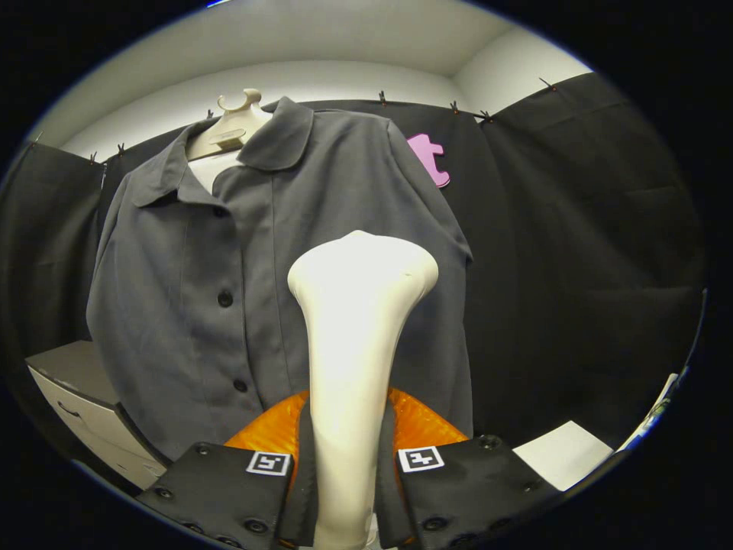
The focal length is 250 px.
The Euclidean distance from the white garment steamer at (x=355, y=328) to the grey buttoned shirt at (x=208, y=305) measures 16.2 cm.
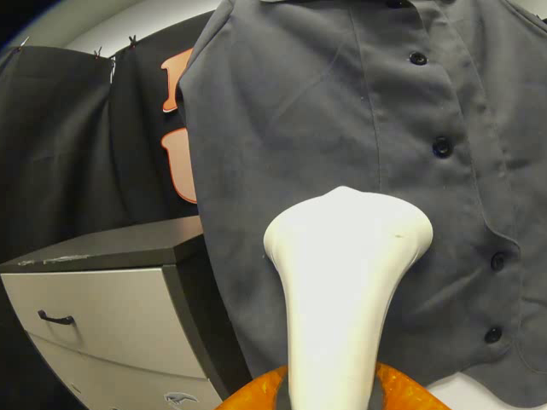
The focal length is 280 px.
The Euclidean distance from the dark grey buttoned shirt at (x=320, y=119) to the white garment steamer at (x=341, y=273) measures 14.6 cm.
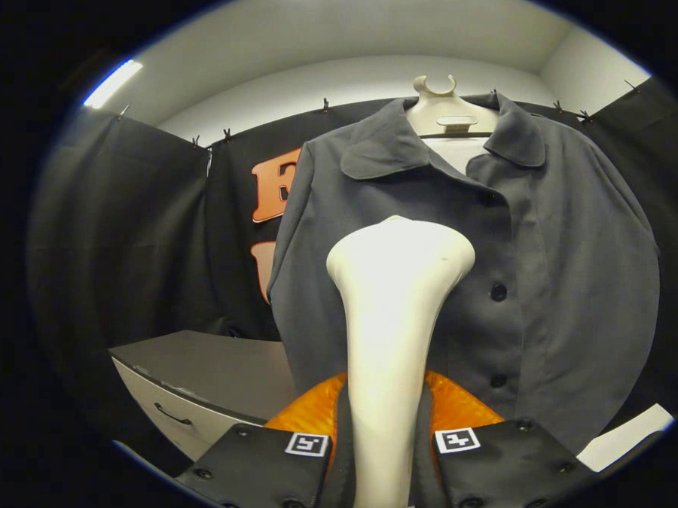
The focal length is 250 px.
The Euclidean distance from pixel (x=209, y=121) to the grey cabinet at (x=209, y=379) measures 183.5 cm.
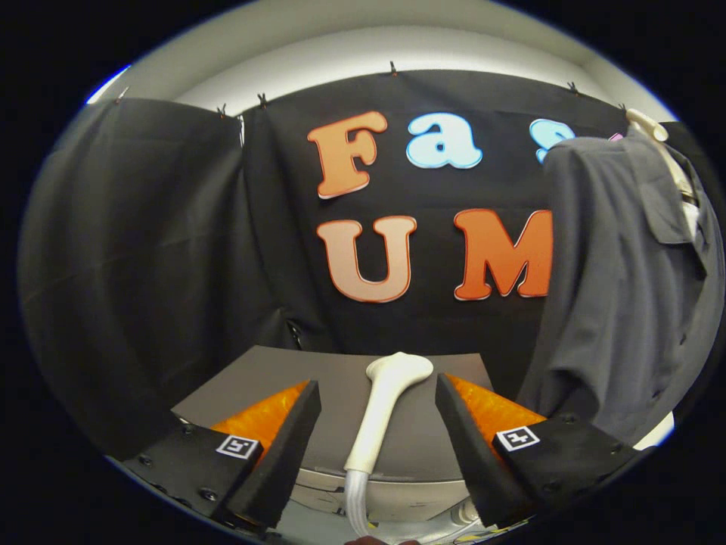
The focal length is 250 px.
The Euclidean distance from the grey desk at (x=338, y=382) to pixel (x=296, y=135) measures 96.5 cm.
